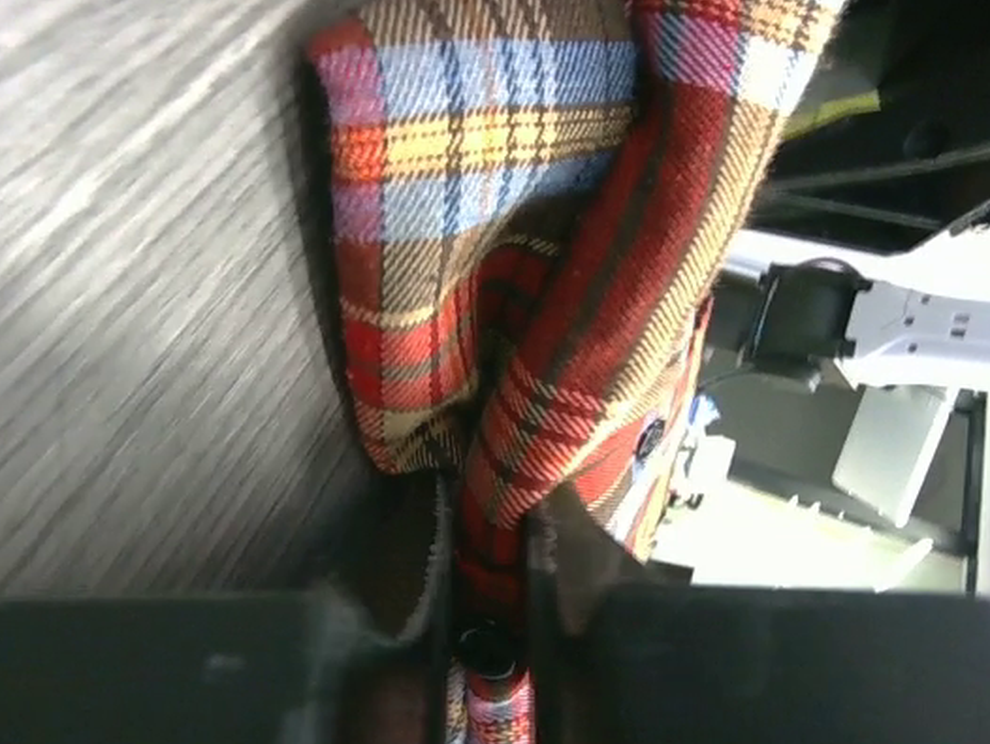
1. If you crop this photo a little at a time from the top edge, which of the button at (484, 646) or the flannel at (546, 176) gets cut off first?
the flannel
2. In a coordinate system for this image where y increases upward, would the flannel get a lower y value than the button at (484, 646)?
no
